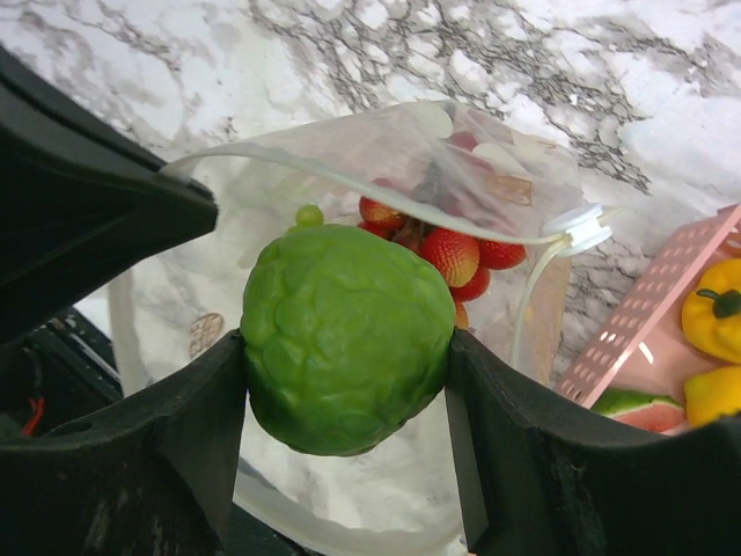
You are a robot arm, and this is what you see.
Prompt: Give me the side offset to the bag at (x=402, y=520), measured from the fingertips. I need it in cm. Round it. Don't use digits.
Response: Three centimetres right

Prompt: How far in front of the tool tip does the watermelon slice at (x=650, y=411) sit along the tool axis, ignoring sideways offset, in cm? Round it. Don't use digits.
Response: Five centimetres

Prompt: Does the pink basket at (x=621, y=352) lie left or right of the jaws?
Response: Right

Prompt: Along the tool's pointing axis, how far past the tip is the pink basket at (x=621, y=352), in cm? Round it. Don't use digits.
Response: Six centimetres

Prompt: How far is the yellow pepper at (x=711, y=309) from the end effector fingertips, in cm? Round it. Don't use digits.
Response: Twenty-eight centimetres

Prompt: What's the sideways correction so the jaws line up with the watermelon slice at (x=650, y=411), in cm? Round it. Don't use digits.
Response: Twenty centimetres right

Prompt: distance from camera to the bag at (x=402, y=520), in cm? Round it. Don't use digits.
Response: Thirty-seven centimetres

